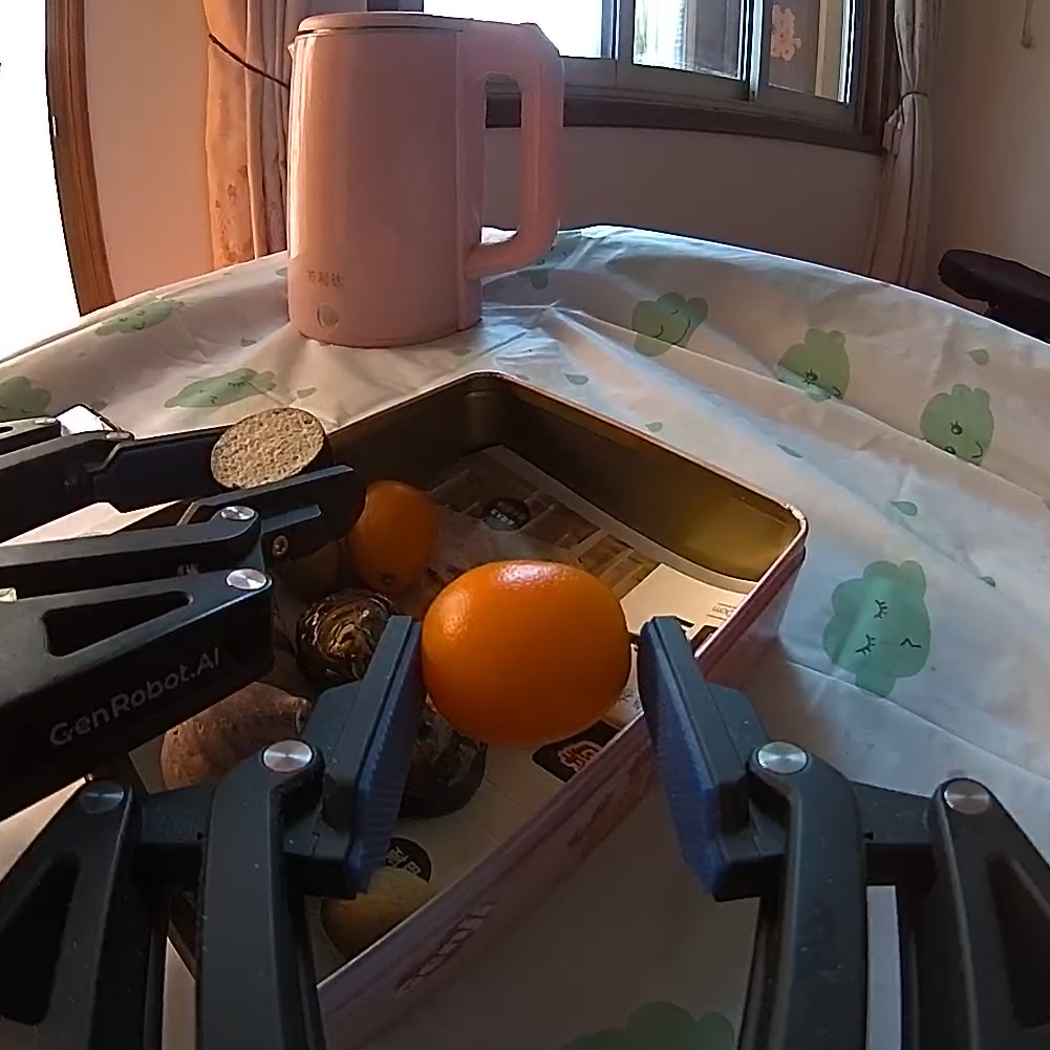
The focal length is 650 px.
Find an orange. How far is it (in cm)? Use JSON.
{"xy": [522, 644], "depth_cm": 10.4}
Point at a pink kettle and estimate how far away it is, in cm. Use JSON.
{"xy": [389, 261], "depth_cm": 37.9}
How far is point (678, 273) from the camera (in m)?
0.401
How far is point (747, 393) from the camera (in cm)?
33.6
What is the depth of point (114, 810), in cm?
6.1
